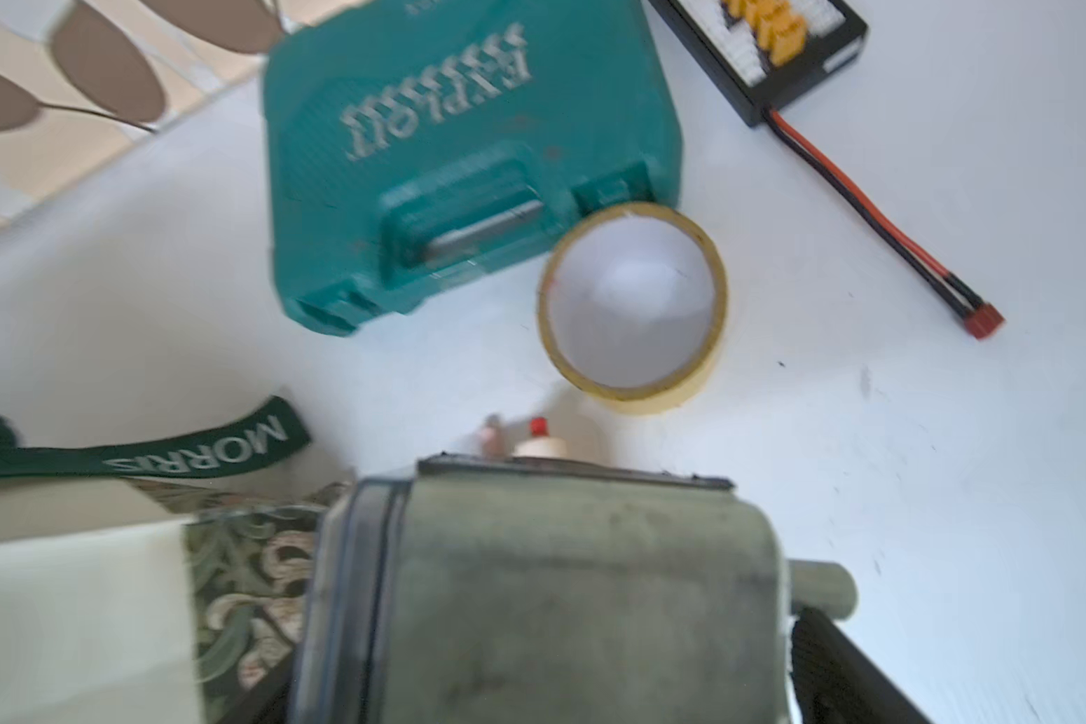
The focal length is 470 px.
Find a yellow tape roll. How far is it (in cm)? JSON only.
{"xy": [632, 308], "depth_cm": 26.8}
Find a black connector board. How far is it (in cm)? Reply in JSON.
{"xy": [749, 23], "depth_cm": 26.6}
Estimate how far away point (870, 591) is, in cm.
21.3
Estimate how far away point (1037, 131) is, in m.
0.236
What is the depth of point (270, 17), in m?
0.392
